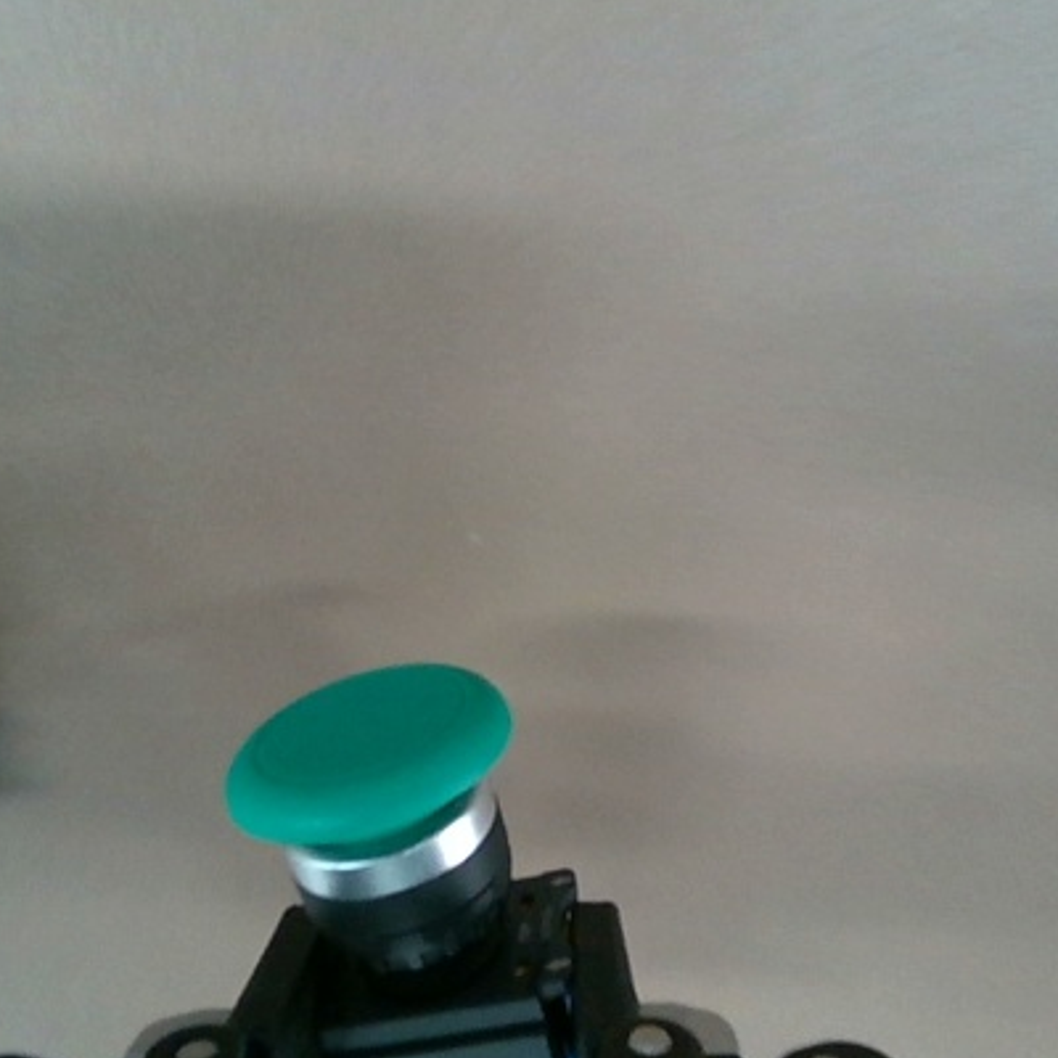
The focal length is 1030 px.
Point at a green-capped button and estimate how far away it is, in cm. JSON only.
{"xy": [368, 755], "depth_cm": 12.7}
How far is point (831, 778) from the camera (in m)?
0.204
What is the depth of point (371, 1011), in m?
0.134
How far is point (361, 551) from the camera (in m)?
0.190
